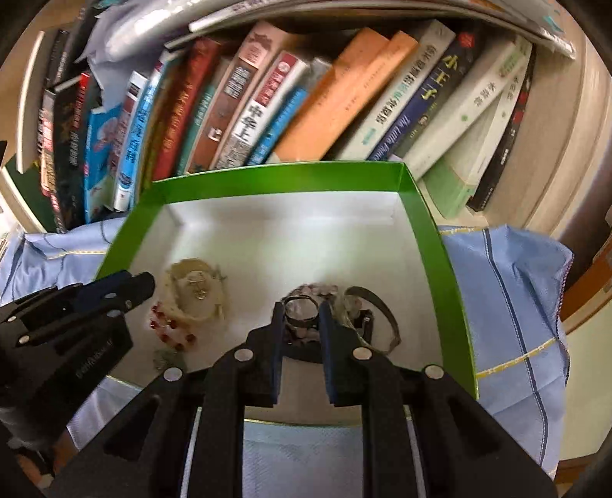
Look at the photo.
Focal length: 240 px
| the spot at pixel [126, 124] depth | 17.7 cm |
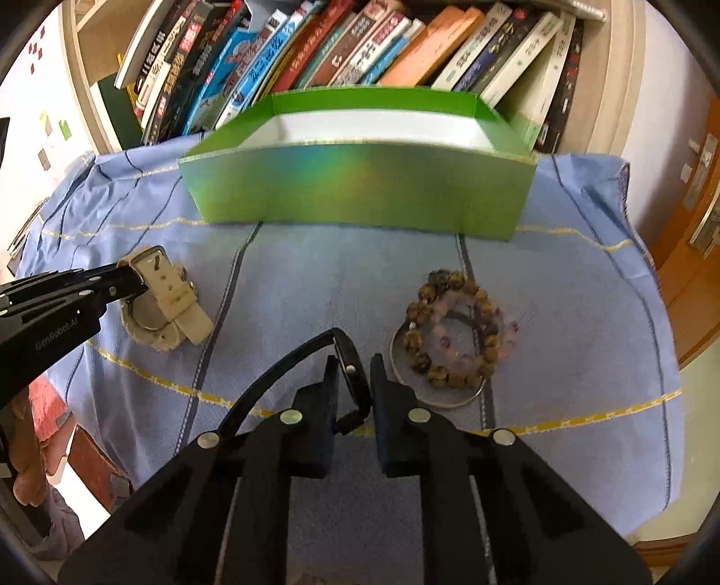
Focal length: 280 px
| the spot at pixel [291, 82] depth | 28.4 cm |
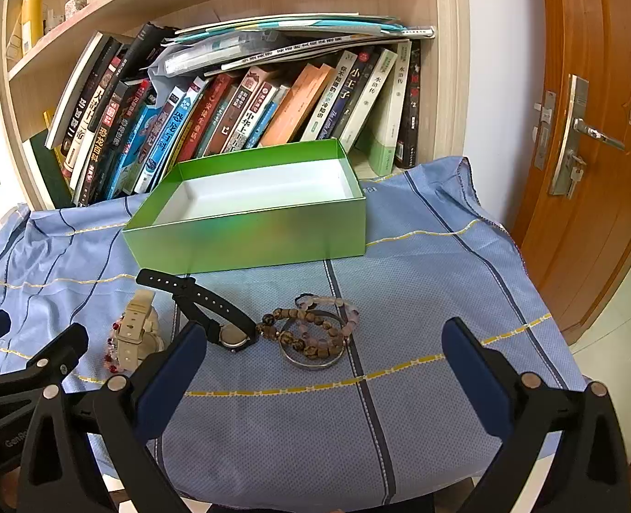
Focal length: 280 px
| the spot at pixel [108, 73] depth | 30.9 cm |
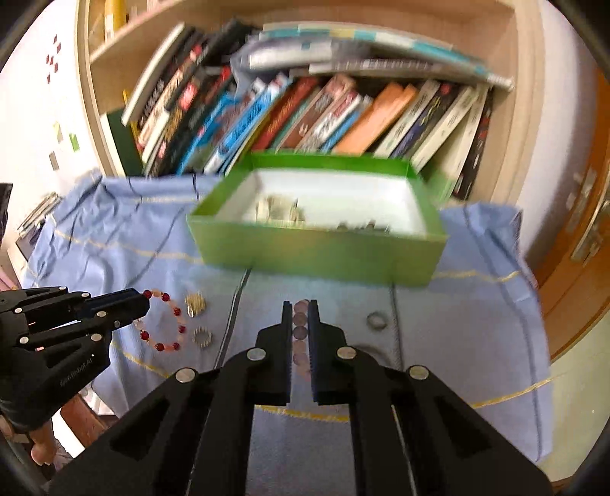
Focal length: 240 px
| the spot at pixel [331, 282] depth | 25.7 cm |
